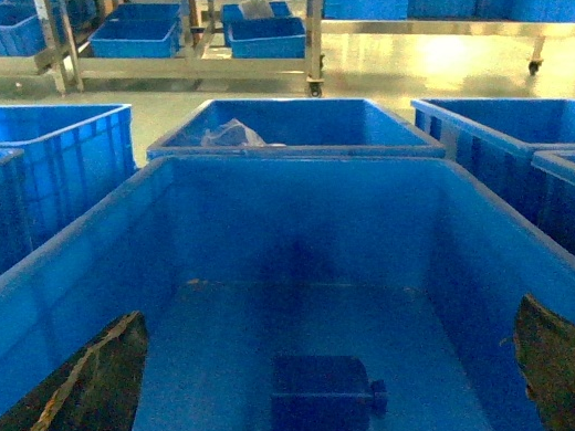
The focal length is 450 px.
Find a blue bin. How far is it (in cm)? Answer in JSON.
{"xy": [327, 136], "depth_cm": 93.5}
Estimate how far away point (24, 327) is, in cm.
23.8
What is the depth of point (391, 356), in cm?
41.5
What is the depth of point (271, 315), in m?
0.479
